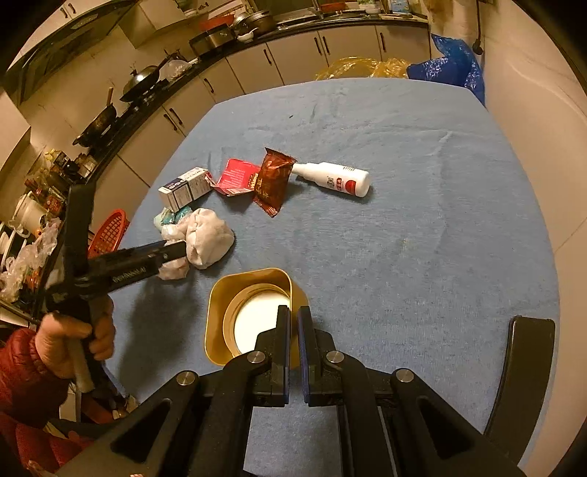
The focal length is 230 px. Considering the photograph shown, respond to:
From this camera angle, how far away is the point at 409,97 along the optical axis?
12.27 inches

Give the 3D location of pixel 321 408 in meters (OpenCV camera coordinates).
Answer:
(0.028, 0.133, 0.158)

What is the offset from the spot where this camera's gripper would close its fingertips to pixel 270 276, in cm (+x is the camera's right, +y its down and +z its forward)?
(-1.4, -2.1, 2.5)

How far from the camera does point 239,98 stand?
50.9 cm

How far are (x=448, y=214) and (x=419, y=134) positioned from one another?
150mm

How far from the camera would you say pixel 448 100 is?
28.2cm

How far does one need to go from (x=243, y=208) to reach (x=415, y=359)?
263 millimetres

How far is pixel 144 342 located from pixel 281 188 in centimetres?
27.2

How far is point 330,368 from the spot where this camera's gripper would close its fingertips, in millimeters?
56

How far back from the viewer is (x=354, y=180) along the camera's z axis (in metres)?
0.224

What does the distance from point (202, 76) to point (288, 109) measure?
124.8 cm

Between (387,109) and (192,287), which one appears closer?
(192,287)

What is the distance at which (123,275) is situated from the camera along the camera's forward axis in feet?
0.543

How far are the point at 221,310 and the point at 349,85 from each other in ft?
1.640

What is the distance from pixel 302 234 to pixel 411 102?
0.341 metres

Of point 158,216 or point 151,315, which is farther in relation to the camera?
point 158,216

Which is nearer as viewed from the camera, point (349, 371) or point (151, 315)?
point (349, 371)

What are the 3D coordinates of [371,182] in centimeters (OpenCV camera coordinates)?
(9.9, -8.4, 24.8)

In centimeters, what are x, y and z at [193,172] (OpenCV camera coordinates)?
(-14.9, -12.5, 31.2)

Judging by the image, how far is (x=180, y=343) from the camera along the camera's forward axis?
0.742 feet

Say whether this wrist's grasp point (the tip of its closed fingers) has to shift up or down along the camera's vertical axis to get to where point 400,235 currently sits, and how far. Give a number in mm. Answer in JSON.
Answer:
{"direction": "up", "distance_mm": 54}

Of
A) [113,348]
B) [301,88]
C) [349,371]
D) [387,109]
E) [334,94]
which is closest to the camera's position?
[349,371]

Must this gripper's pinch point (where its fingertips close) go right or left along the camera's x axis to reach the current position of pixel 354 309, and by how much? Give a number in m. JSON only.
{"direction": "right", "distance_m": 0.057}

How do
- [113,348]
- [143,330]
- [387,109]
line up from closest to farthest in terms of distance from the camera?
[113,348], [143,330], [387,109]

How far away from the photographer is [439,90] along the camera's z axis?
304 millimetres

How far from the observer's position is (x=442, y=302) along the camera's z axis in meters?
0.166

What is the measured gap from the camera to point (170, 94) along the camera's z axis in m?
0.910
